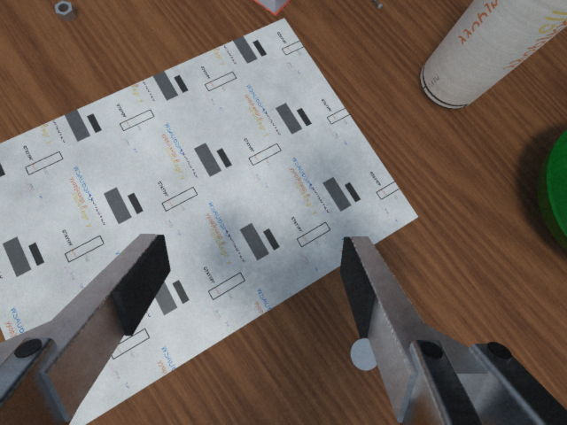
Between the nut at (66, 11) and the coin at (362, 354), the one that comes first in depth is the coin.
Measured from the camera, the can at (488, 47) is 18.2cm away.
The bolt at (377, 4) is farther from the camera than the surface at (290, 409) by 6.9cm.
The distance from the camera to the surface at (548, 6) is 14.9cm.
